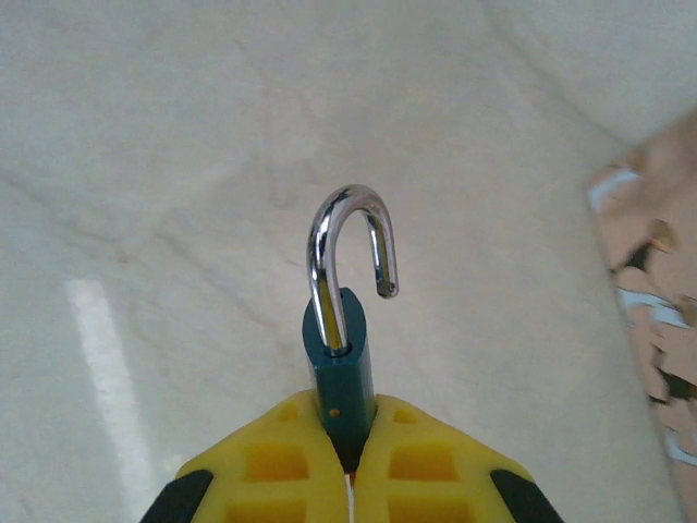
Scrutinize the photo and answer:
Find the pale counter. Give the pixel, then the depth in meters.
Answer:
(141, 163), 0.188 meters

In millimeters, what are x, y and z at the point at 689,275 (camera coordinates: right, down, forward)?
(120, 4, 147)

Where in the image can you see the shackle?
(350, 207)

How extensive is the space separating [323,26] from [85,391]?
0.194m

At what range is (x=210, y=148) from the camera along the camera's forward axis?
19.1cm

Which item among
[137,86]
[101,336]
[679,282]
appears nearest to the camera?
[679,282]

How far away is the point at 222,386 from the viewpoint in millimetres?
171

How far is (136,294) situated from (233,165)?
69 mm

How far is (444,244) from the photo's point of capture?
0.188 m

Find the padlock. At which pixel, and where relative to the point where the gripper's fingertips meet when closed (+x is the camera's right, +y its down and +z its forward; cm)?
(340,369), offset (-0.2, -1.7, -2.2)

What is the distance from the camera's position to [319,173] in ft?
0.628

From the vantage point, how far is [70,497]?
0.523 ft

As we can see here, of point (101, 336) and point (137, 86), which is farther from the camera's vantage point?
point (137, 86)

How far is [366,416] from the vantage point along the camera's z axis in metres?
0.077

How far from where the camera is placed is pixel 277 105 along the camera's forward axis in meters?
0.197

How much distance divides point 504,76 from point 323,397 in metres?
0.194

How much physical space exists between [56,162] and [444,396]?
195mm

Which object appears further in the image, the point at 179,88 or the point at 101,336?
the point at 179,88

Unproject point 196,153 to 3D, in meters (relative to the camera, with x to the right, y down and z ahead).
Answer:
(-0.066, -0.049, 0.190)

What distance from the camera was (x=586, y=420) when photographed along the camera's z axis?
17.6cm
